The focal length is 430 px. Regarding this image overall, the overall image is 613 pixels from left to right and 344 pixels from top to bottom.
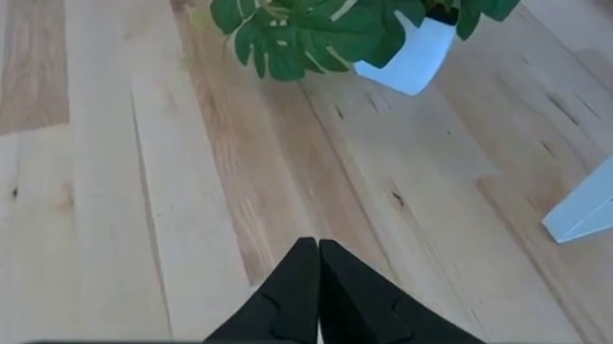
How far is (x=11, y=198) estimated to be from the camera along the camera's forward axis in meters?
0.243

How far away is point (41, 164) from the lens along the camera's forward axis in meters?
0.259

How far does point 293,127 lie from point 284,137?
0.038ft

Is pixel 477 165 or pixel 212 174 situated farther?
pixel 477 165

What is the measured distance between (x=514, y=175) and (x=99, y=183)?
263 millimetres

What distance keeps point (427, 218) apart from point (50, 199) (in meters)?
0.225

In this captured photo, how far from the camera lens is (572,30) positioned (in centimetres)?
38.8

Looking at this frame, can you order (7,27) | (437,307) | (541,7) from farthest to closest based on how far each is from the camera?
(541,7) > (7,27) > (437,307)

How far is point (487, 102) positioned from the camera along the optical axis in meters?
0.326

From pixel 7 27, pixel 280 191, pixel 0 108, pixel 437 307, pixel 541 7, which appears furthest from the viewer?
pixel 541 7

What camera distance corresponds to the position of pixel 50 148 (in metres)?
0.267

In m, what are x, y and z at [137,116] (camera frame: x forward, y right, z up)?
(0.289, -0.116, 0.038)

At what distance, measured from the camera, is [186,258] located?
231 millimetres

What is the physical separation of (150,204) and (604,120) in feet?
1.057

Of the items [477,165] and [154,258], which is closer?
[154,258]

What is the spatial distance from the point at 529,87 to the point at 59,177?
1.114 feet

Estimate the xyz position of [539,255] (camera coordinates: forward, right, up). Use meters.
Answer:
(0.253, 0.133, -0.048)

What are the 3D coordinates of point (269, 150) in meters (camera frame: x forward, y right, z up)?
(0.281, -0.025, 0.014)

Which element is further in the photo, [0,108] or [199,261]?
[0,108]

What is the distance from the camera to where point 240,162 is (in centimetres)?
27.3

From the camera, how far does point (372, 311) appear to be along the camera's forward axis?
6.7cm

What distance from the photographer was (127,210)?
0.245 meters
